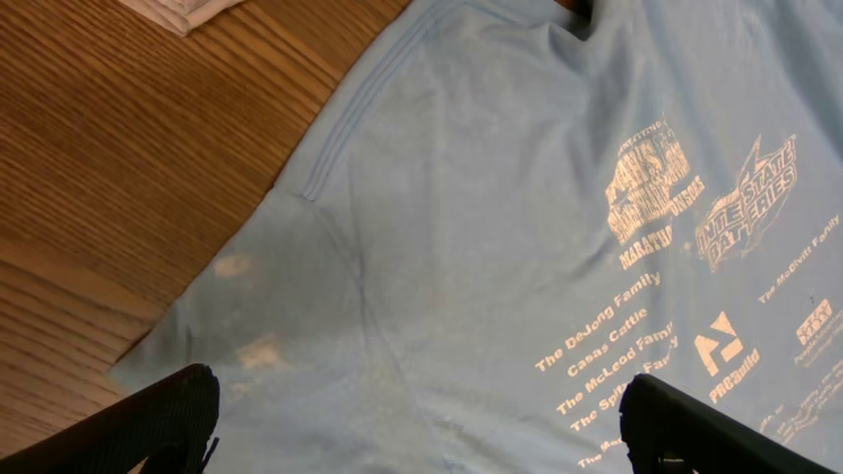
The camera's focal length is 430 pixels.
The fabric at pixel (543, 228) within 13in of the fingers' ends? yes
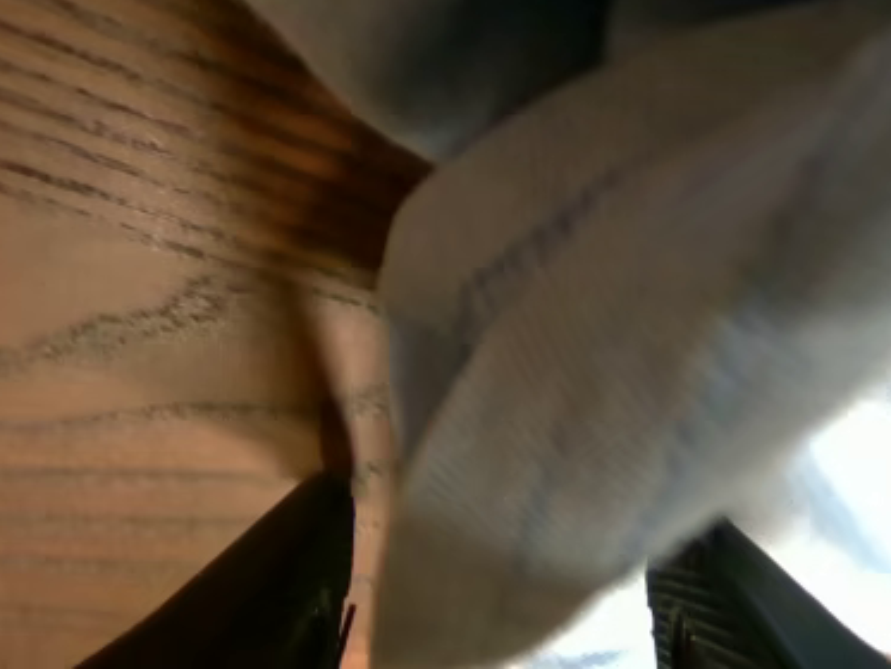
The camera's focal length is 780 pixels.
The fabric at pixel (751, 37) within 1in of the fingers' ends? no
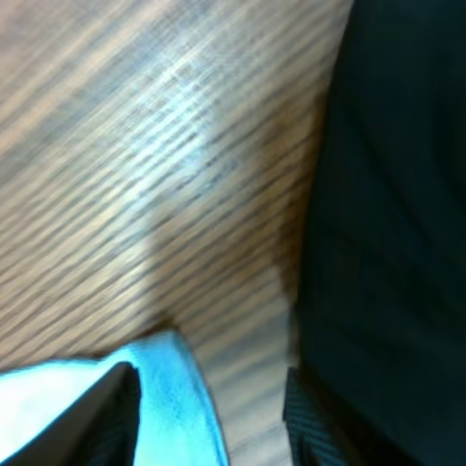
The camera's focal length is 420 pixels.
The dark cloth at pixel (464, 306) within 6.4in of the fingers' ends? yes
